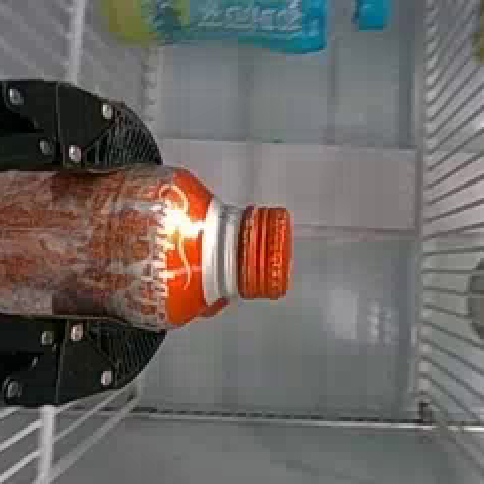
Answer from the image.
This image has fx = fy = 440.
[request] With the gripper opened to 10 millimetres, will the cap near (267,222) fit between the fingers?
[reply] no
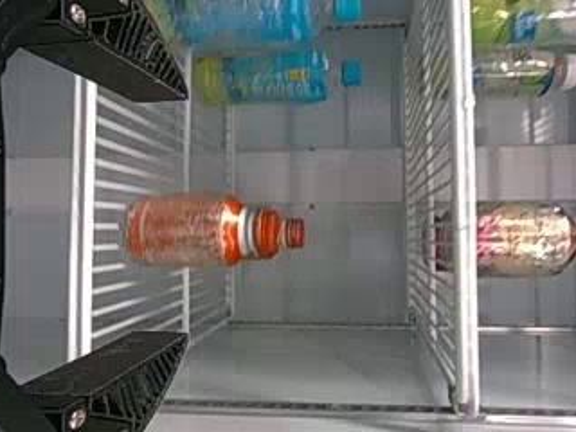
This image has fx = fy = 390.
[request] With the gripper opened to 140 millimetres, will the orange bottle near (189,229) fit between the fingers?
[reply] yes
